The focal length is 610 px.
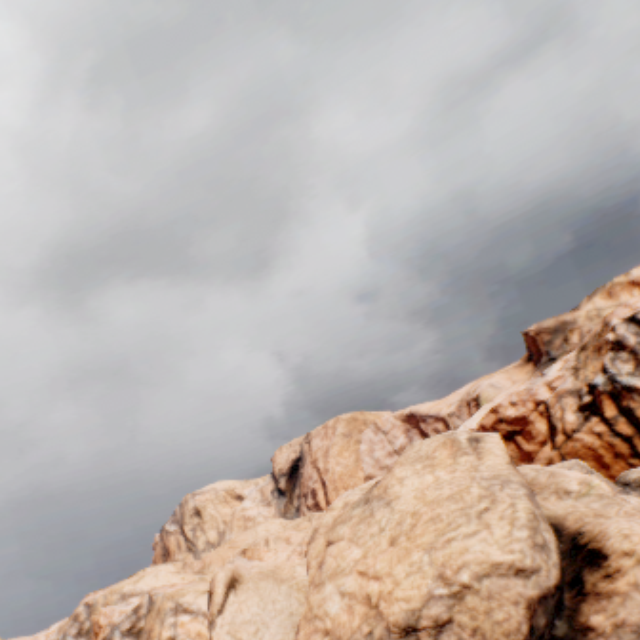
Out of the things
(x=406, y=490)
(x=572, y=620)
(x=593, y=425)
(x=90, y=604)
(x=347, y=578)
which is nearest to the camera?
(x=572, y=620)

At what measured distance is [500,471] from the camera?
5.41 m

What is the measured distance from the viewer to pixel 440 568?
15.4 feet

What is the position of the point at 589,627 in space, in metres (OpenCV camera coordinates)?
(1.93, 2.23, 4.19)

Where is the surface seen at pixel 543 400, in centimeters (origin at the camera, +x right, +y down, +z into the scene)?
(2243, 889, 6302)

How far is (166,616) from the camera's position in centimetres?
4657

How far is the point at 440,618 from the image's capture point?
14.6ft

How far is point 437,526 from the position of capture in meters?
5.02

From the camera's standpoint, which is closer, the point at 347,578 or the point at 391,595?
the point at 391,595

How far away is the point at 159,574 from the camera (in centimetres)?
6498

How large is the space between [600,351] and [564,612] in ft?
197

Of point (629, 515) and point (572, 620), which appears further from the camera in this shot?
point (629, 515)

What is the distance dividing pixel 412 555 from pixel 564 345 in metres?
78.8

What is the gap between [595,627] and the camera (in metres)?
4.16

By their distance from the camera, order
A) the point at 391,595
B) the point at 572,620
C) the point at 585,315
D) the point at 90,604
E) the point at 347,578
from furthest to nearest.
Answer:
1. the point at 585,315
2. the point at 90,604
3. the point at 347,578
4. the point at 391,595
5. the point at 572,620

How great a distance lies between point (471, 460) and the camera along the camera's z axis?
569 centimetres

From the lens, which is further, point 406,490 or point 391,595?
point 406,490

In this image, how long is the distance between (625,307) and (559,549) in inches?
2469

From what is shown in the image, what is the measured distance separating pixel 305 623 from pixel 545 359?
268 feet

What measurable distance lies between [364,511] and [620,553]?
7.48ft

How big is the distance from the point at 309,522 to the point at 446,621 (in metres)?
66.5

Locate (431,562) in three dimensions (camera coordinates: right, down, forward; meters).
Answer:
(0.91, 2.01, 4.77)

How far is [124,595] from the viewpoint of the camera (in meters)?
60.6
